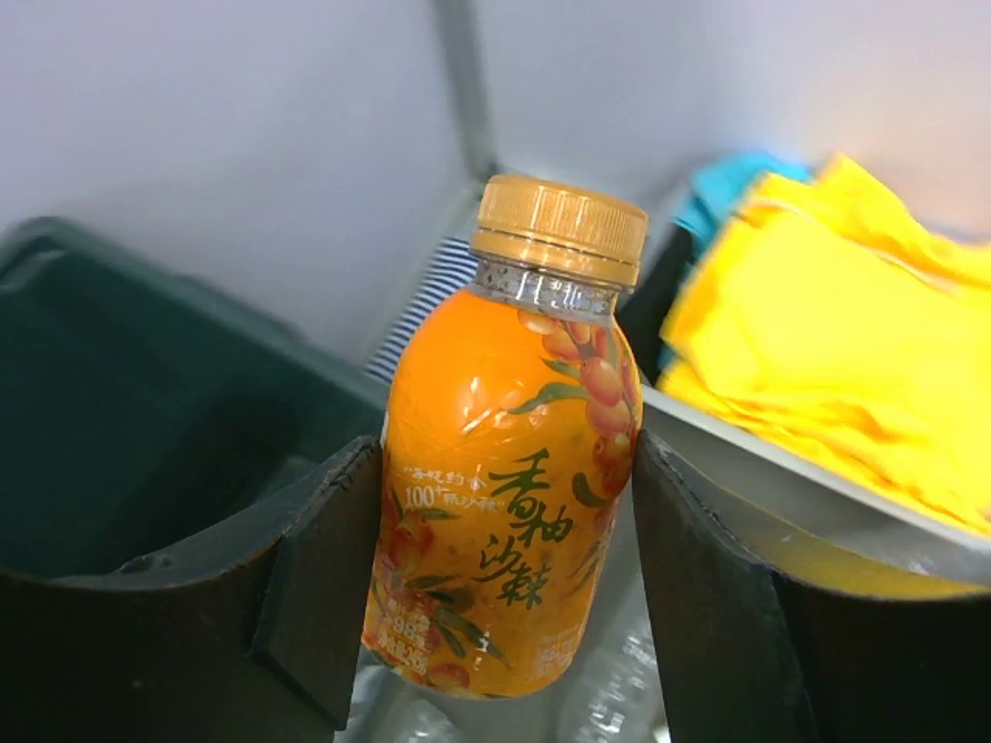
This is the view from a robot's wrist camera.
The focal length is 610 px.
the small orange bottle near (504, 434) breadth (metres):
0.055
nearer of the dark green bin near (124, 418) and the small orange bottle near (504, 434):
small orange bottle
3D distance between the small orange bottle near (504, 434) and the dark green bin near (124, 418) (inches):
16.0
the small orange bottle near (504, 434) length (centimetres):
11.2
